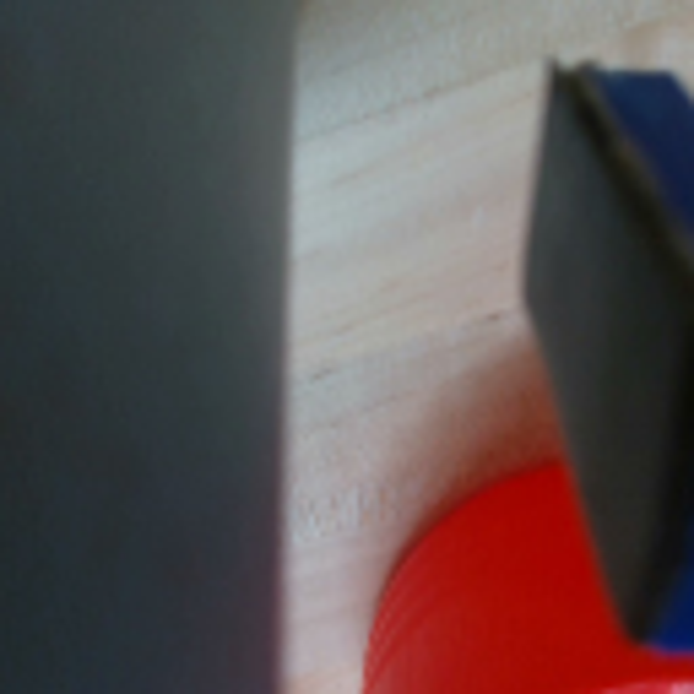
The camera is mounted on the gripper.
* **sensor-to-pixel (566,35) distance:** 11.0 cm
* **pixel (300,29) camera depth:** 10.9 cm
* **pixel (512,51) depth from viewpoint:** 11.1 cm
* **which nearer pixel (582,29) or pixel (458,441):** Pixel (582,29)
